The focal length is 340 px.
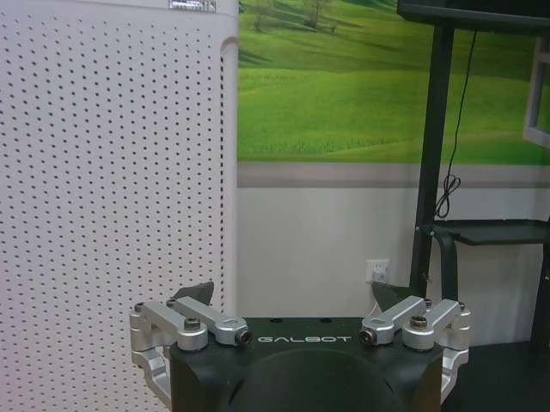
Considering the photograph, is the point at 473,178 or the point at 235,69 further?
the point at 473,178

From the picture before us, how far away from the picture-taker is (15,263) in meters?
0.55

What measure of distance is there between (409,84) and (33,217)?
1104 millimetres

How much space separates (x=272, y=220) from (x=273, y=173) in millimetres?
156

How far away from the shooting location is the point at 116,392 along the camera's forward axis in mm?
607

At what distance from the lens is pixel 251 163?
1096 millimetres

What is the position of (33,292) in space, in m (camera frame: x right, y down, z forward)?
(-0.403, 0.135, 0.558)

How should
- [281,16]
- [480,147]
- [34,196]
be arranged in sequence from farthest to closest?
[480,147]
[281,16]
[34,196]

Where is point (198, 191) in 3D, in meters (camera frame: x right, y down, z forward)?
(-0.131, -0.032, 0.568)

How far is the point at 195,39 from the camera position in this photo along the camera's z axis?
20.71 inches

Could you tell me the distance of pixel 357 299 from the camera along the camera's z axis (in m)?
1.24

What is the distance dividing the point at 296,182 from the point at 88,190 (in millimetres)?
694

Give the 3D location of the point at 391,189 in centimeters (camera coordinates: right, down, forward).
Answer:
(40.1, -7.6, 117.7)

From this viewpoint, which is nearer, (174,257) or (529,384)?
(174,257)

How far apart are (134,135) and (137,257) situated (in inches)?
7.97

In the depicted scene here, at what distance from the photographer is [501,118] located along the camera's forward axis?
118.4 centimetres

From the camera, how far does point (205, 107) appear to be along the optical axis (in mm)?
547

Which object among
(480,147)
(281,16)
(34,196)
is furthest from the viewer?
(480,147)

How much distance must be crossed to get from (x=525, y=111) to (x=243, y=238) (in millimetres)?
1093

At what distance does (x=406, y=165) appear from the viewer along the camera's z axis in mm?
1169

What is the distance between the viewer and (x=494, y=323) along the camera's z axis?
1.34 meters

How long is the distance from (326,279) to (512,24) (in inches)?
36.20
